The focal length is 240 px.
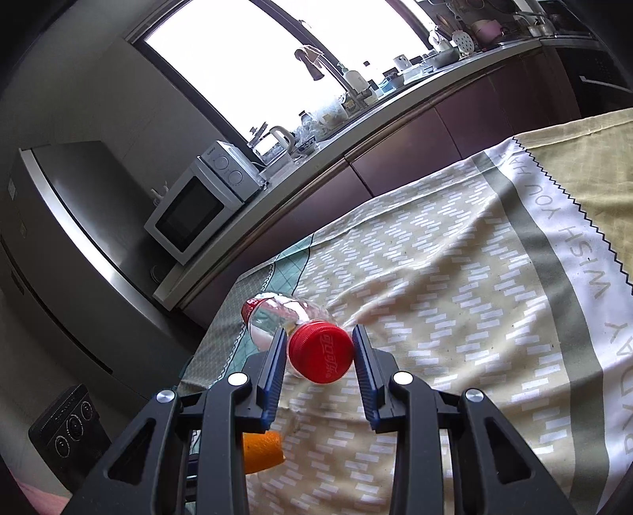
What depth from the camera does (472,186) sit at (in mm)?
222

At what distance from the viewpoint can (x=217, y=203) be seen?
2.588ft

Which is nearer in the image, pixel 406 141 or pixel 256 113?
pixel 406 141

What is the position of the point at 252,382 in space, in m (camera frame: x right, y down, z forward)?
(-0.025, 0.041, 0.083)

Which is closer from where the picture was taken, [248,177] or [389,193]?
[389,193]

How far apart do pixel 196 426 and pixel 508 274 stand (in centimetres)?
20.1

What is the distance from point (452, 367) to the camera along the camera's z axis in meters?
0.127

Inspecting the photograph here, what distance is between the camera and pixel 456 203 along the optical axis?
0.737ft

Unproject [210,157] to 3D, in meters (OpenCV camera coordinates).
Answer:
(-0.376, -0.410, 0.719)

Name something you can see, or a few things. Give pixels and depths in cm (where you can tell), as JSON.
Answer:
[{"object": "microwave", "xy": [194, 206], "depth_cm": 78.3}, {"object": "fridge", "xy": [52, 246]}, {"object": "clear plastic bottle", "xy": [277, 317]}]

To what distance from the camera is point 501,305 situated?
0.127 meters

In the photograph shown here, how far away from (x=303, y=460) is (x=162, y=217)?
3.089 feet

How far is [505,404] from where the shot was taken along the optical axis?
86 millimetres

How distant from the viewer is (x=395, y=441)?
0.116 metres

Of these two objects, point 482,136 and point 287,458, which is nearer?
point 287,458

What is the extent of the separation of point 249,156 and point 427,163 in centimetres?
82.1

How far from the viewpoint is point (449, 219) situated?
0.219 metres

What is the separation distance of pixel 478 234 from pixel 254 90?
1347 mm
